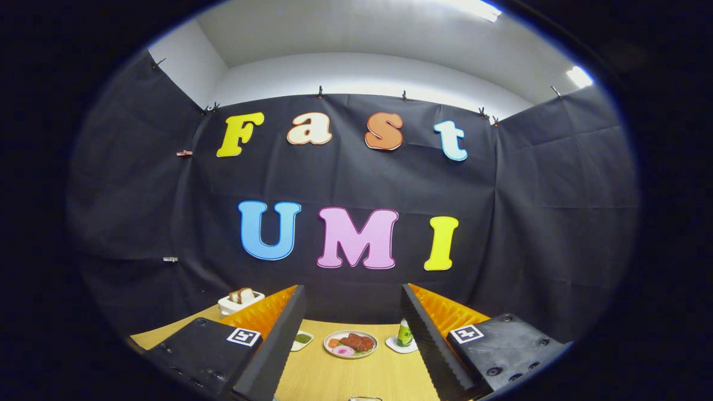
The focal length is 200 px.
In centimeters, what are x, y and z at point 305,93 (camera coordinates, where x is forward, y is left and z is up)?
(107.8, 32.9, 80.2)

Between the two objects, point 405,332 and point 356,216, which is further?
point 356,216

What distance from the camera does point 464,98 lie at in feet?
3.763

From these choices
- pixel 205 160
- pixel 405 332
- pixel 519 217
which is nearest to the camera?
pixel 405 332

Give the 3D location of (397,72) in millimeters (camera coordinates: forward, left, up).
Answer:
(1156, -304, 1103)

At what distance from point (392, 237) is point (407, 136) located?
2.019 ft

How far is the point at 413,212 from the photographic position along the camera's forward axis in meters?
0.930

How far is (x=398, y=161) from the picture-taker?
3.179 ft

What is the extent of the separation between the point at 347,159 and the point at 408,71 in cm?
104.0

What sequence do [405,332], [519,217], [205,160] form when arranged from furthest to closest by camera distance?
[205,160] > [519,217] > [405,332]

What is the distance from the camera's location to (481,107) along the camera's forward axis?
1.145 meters

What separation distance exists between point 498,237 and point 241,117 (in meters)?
1.744

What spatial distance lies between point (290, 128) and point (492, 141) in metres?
1.263

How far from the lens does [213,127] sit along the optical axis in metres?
0.980

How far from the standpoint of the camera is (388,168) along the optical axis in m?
0.959

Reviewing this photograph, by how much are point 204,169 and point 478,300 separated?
1863 mm

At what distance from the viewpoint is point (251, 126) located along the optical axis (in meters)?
0.982

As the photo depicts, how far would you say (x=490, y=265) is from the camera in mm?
864

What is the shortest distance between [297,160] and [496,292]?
4.410 feet

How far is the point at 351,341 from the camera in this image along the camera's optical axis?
56.0 centimetres

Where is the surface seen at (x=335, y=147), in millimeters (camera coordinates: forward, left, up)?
(963, 104, 306)

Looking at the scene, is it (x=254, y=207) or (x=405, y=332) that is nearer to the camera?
(x=405, y=332)

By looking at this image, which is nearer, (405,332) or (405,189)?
(405,332)
